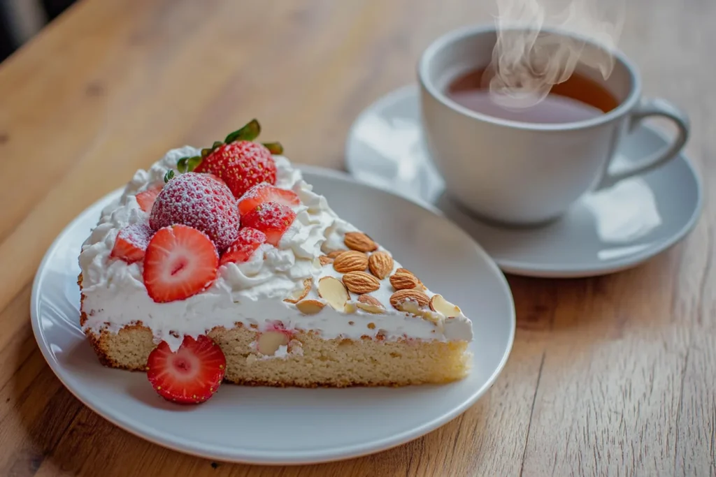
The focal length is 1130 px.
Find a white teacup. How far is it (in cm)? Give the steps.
Location: (529, 148)
Endpoints: (424, 122), (675, 156)
Size in pixels = sqrt((675 - 424)**2 + (156 - 122)**2) = 253 px
True size ~ 11.2 cm
Depth = focal length * true size / size in pixels = 1130 * 11.2 / 253 = 50.0 cm
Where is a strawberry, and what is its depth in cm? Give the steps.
Location: (198, 207)
Endpoints: (159, 194), (238, 221)
Size in pixels = sqrt((238 - 159)**2 + (221 - 194)**2) = 83 px
True size ~ 3.2 cm
Depth = focal length * true size / size in pixels = 1130 * 3.2 / 83 = 43.6 cm
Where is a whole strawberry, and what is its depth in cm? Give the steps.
Location: (237, 160)
Endpoints: (177, 166), (282, 152)
Size in pixels = sqrt((282 - 177)**2 + (166 - 152)**2) = 106 px
True size ~ 4.3 cm
Depth = focal length * true size / size in pixels = 1130 * 4.3 / 106 = 45.8 cm
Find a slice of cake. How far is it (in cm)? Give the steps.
Location: (254, 284)
Endpoints: (87, 238), (468, 341)
Size in pixels = sqrt((468 - 87)**2 + (341 - 238)**2) = 395 px
True size ~ 15.0 cm
Depth = focal length * true size / size in pixels = 1130 * 15.0 / 395 = 42.9 cm
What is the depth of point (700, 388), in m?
0.447
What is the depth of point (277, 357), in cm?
43.6
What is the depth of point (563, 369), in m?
0.454
